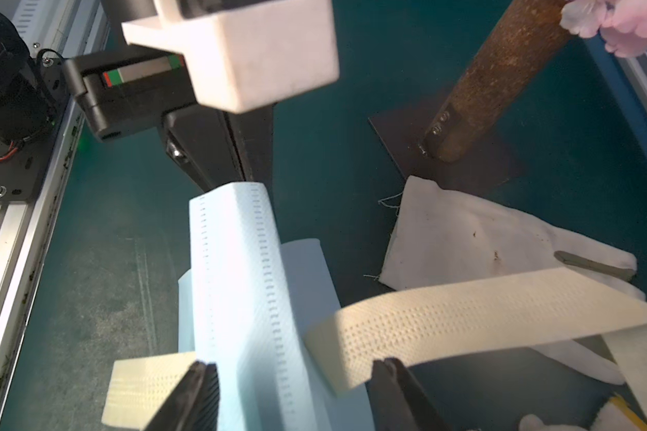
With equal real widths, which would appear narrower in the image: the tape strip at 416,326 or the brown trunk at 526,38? the brown trunk
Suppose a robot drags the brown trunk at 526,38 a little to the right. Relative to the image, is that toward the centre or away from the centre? away from the centre
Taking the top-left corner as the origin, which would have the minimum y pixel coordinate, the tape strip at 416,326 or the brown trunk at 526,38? the brown trunk
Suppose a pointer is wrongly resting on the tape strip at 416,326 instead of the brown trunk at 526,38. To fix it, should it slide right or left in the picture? right
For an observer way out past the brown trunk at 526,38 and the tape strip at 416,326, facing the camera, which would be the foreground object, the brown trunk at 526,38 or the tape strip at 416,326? the brown trunk
